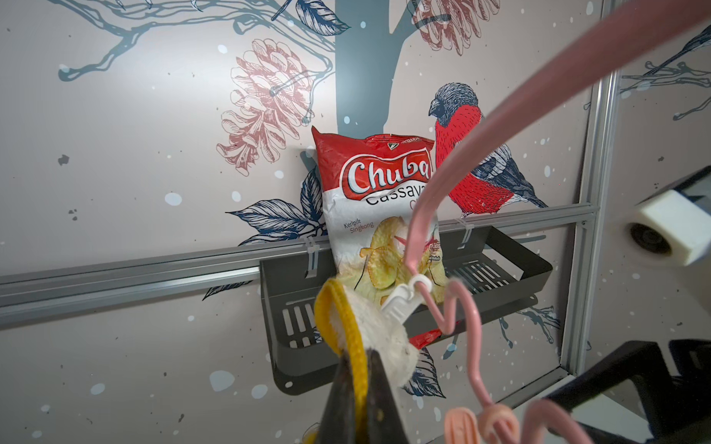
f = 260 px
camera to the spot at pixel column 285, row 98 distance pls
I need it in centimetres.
~35.5 cm
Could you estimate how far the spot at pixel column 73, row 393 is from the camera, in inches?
~12.0 in
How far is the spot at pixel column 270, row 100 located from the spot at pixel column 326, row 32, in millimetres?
~124 mm
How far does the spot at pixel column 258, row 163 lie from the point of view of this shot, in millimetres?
~354 mm
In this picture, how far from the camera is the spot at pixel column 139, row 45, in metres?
~0.277 m
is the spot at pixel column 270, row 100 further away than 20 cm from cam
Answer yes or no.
yes
